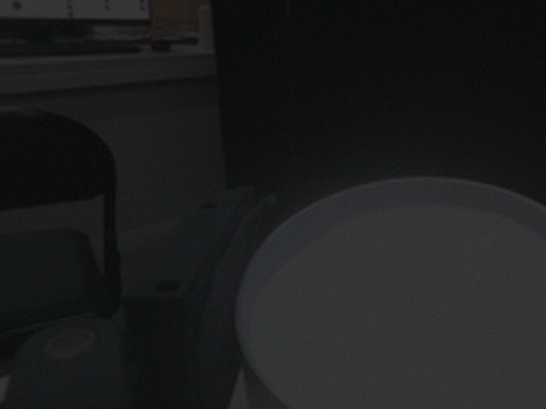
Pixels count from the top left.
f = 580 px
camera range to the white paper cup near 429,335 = 8cm.
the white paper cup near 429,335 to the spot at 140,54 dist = 168cm.
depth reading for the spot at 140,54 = 166cm.
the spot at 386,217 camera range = 10cm.
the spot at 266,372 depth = 8cm.
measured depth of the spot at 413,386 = 7cm.
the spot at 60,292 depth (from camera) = 107cm.
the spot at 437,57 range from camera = 120cm.
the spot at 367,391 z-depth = 7cm.
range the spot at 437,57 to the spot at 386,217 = 119cm.
